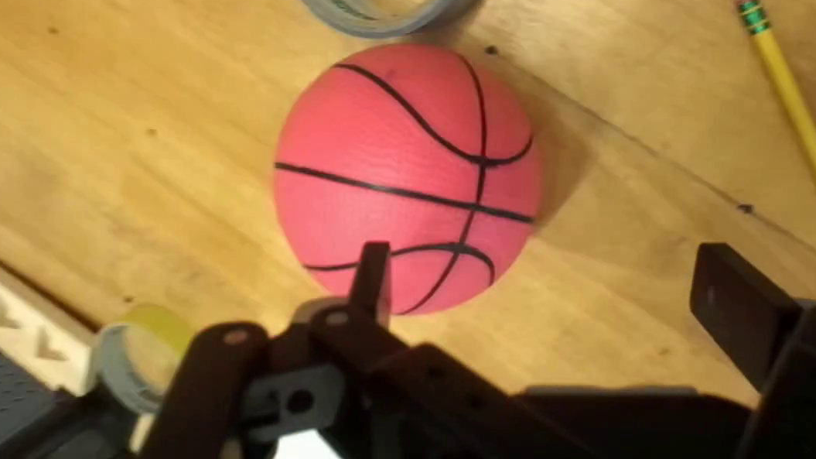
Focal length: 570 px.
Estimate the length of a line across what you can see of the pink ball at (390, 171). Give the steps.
True span ~ 11.1 cm
Opposite edges: (280, 137), (533, 216)
Apparent span = sqrt((533 - 280)**2 + (216 - 137)**2) = 265 px
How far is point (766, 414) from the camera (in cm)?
8.1
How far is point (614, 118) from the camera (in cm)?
27.9
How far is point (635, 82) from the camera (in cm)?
27.0
